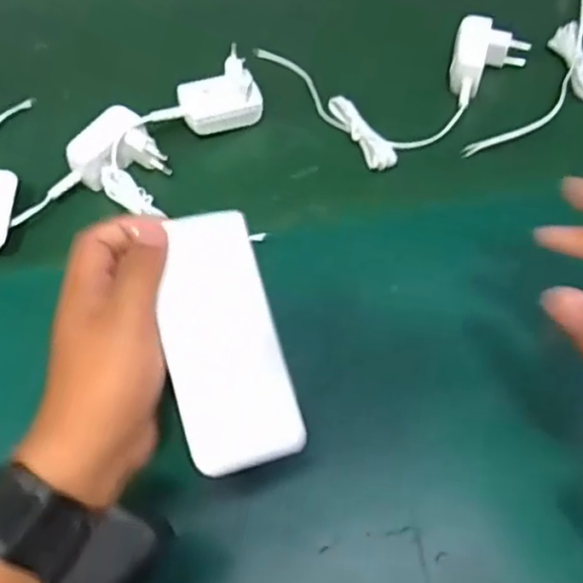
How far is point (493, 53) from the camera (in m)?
0.544
